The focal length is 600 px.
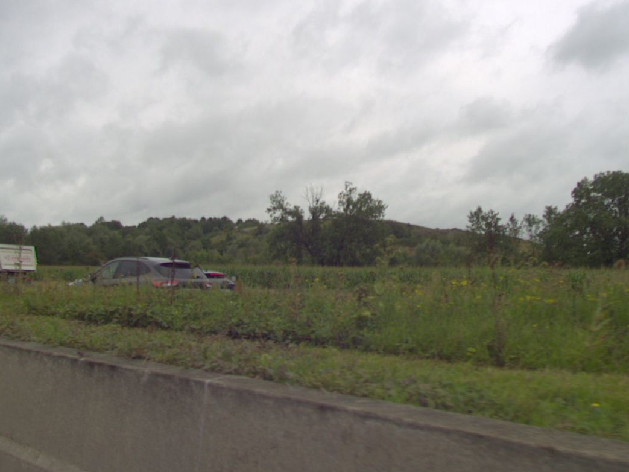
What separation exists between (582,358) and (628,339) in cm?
39

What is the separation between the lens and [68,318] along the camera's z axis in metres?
6.62

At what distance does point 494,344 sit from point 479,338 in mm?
97

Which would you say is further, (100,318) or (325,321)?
(100,318)

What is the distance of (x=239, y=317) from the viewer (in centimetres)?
509

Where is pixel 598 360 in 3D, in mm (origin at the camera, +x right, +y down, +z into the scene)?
(1535, 662, 3325)

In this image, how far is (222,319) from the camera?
18.3ft

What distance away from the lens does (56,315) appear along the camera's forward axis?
686 cm

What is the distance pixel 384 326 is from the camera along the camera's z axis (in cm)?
470

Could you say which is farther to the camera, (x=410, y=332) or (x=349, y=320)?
(x=349, y=320)

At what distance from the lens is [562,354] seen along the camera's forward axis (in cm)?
340

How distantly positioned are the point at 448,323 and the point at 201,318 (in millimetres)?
2389

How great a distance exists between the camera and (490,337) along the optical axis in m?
3.89

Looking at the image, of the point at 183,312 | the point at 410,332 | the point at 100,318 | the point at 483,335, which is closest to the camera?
the point at 483,335

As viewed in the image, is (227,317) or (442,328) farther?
(227,317)

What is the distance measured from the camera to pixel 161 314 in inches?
222

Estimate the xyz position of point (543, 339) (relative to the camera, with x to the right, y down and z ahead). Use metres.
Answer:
(1.41, 0.63, 3.78)

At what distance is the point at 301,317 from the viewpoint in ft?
15.6

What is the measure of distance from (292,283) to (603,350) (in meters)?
2.99

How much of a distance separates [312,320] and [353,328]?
1.49 ft

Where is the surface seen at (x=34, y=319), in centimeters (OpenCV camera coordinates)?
(-306, 89, 639)

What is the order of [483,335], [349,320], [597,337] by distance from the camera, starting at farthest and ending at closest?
[349,320]
[483,335]
[597,337]

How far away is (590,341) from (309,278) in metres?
2.60
